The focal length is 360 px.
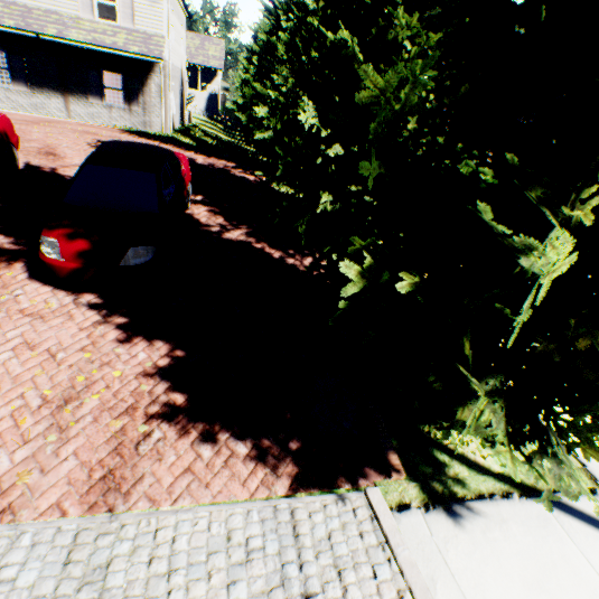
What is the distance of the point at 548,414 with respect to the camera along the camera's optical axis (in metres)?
3.21

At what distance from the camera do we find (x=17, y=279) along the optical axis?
6.30 meters

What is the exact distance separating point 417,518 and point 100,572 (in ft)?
10.6

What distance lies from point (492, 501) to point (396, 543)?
148cm

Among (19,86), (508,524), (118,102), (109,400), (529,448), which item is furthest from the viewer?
(118,102)

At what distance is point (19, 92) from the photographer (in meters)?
18.7

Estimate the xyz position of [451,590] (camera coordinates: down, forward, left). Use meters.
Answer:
(2.85, 3.33, -1.49)

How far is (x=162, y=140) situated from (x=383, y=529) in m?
17.7

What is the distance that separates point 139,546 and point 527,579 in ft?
12.9

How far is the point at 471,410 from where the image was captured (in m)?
3.32

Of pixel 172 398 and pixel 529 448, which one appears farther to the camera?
pixel 529 448

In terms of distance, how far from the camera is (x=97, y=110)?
64.2 ft

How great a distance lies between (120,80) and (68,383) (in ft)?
78.2

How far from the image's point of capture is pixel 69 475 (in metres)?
3.91

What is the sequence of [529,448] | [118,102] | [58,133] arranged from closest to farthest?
1. [529,448]
2. [58,133]
3. [118,102]

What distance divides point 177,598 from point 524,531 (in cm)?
380

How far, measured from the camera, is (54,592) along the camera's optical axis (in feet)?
9.90

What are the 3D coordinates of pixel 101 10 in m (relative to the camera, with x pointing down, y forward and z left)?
(-19.35, 25.43, 13.26)

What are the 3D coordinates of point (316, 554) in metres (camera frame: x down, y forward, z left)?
(2.60, 3.54, -0.18)

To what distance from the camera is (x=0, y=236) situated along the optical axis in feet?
23.4

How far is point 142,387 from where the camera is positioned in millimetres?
4956

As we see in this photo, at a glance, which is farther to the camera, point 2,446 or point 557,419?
point 2,446

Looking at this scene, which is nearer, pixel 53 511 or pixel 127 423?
pixel 53 511
